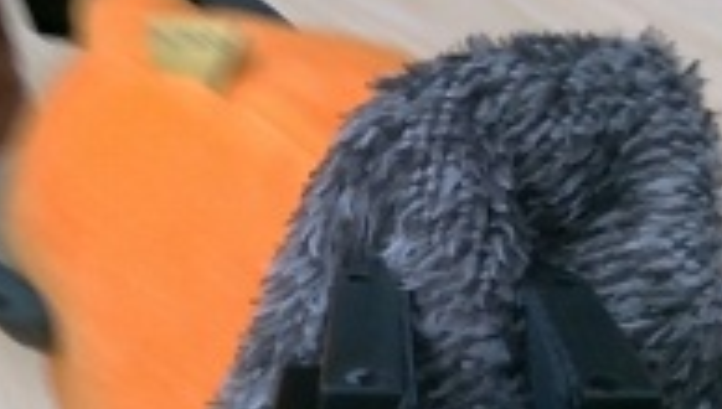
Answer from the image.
Input: Please give distance of the spot at column 206, row 79 from the spot at column 374, row 262. Answer in centimeters. Leave out the unit.
Output: 6.2
Input: The spot at column 530, row 239 is how far from the spot at column 604, row 202? Answer in centimeters. Leave out the unit.
Output: 1.1
Input: How far is the spot at column 206, row 79 from where the picture was taken? Answer in centimeters. Leave out the unit.
Output: 14.1
Input: How far would I have to move to get from the spot at column 593, row 180 to the spot at column 504, row 295 in a straight line? Answer in centimeters. Leave out the unit.
Output: 1.9
Input: What's the depth of the spot at column 504, row 358 in this frame? Answer in centimeters. Leave out the unit.
Output: 8.5
Input: Is the spot at column 593, row 180 less than 4 cm away from where the picture was taken?
Output: no
